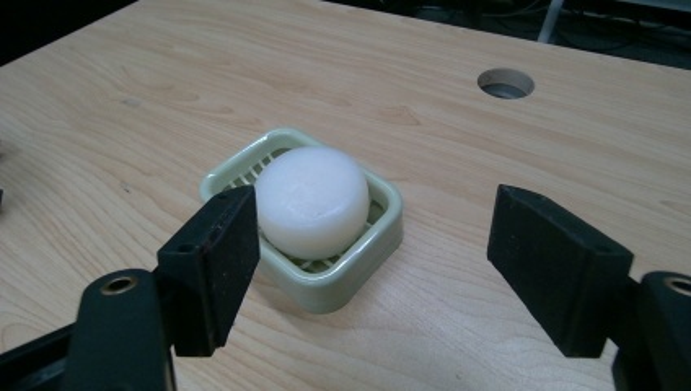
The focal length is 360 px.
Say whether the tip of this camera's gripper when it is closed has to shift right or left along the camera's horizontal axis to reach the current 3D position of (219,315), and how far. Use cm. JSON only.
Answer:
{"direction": "left", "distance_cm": 3.5}

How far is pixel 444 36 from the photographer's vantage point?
1.274 ft

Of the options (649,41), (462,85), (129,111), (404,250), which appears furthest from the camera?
(649,41)

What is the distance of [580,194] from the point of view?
239 millimetres

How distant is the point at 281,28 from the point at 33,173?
0.30 meters

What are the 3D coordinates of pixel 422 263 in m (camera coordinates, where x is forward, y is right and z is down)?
(0.218, 0.048, 0.042)

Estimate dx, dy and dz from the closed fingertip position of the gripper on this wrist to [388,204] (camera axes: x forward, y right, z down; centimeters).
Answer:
(9.7, 1.7, -0.1)

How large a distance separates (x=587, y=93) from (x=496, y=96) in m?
0.07

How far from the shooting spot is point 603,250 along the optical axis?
67 millimetres

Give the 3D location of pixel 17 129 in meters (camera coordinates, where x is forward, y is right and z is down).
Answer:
(0.355, -0.330, -0.066)

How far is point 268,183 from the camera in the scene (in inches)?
7.78

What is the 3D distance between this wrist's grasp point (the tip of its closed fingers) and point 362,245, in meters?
0.08

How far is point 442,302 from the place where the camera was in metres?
0.20

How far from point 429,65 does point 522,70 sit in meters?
0.09

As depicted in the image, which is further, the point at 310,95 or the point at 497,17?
the point at 497,17

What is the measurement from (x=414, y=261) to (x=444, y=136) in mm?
119

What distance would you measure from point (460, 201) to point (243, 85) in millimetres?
248

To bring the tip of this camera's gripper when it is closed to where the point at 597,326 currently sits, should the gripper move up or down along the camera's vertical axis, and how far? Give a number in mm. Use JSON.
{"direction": "down", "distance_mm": 20}

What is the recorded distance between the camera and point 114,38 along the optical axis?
1.524ft

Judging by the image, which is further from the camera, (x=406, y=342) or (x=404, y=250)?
(x=404, y=250)

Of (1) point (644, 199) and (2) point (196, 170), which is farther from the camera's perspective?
(2) point (196, 170)

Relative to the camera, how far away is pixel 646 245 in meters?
0.21

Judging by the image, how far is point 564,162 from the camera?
25.8 cm

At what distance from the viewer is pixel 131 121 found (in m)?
0.34

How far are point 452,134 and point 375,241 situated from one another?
139mm

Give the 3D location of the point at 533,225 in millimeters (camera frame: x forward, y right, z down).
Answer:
(83, 44, 7)

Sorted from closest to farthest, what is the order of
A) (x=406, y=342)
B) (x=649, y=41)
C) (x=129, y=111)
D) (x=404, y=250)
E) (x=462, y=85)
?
1. (x=406, y=342)
2. (x=404, y=250)
3. (x=462, y=85)
4. (x=129, y=111)
5. (x=649, y=41)
